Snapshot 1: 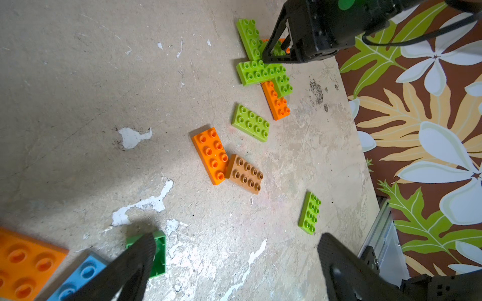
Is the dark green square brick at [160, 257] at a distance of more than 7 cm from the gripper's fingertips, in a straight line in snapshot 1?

Yes.

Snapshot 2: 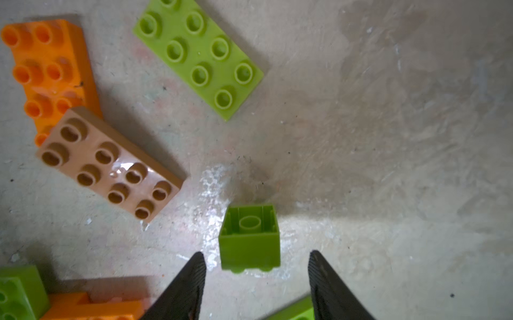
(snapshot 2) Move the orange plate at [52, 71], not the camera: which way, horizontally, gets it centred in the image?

Right.

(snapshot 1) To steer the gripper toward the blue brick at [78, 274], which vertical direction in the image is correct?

Down.

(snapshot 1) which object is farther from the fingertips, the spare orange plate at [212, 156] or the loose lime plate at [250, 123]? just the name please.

The loose lime plate.

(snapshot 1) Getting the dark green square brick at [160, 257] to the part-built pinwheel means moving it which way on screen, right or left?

Right.

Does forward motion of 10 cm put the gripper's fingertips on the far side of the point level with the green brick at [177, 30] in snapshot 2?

Yes.

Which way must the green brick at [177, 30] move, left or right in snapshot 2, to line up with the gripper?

Right.

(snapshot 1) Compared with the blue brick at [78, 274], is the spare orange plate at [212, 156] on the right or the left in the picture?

Right.

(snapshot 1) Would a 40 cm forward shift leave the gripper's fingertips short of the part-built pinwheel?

No.

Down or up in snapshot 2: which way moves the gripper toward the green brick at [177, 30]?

Up.

